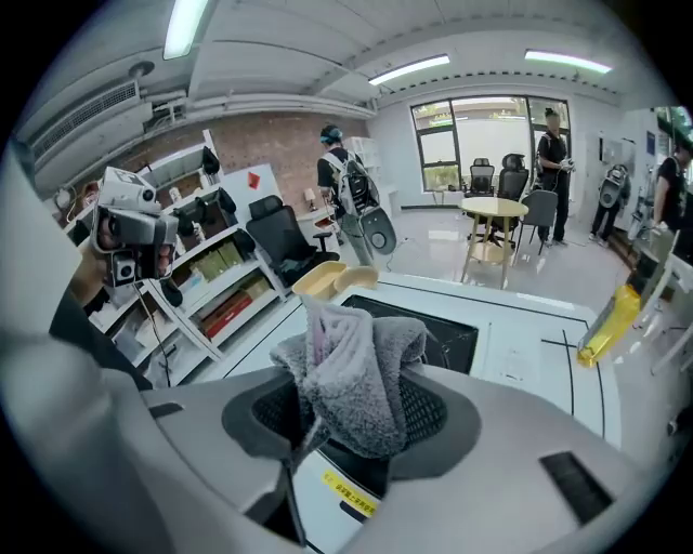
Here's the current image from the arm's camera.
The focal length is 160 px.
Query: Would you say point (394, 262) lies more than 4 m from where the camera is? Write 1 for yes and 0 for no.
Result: 0
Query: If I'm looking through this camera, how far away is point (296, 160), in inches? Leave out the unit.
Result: 92.7
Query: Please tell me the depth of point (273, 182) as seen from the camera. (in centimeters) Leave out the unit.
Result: 160.5
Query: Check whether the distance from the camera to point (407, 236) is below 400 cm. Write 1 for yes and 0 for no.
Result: 1
